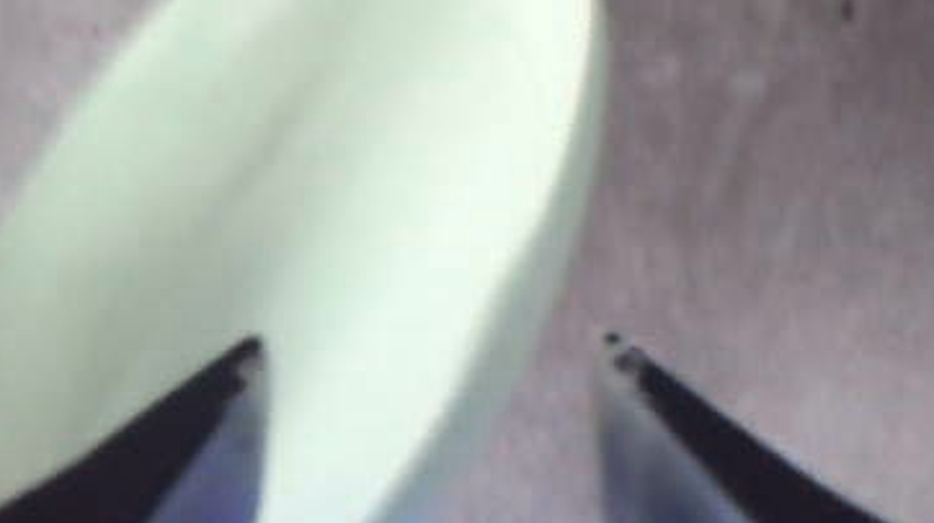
With a tolerance of 3.8 cm, is the gripper pointed at the pale green plate seen at [313, 220]? (Y/N)

N.

Quick check: fingertips to the pale green plate seen at [313, 220], along the approach axis, how far?

16.9 cm.

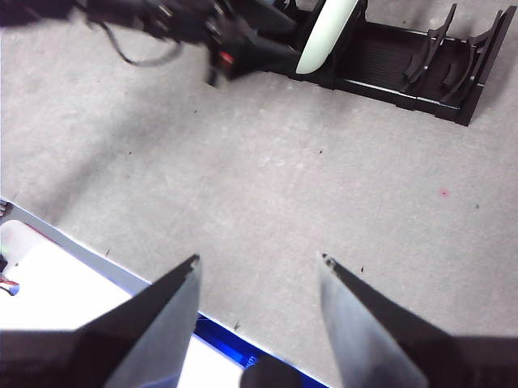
Quick check: fingertips to the green plate seen at [328, 32], along the approach axis, how far?

32.7 cm.

